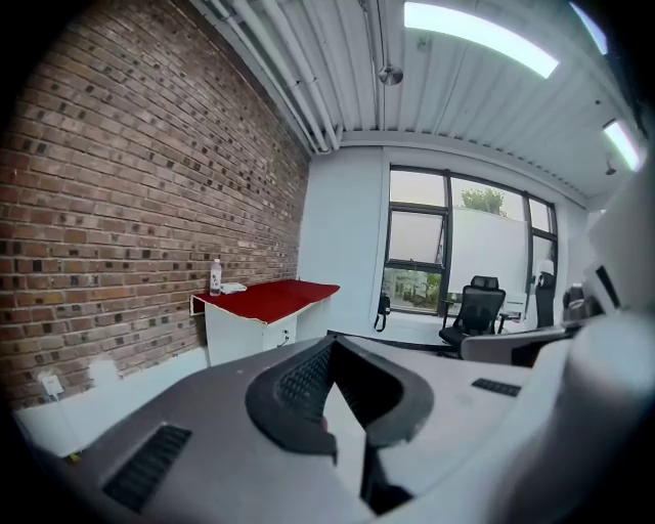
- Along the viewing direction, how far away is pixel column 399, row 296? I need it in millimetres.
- Somewhere near 2084mm.
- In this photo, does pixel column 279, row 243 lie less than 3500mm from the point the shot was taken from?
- yes
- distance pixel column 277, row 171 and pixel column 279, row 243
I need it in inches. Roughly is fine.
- About 30in.
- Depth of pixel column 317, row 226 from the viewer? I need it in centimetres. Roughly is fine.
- Roughly 205cm.
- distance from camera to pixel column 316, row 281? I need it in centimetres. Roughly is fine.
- Approximately 204cm.
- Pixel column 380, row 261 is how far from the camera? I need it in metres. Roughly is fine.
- I'd say 1.85m.
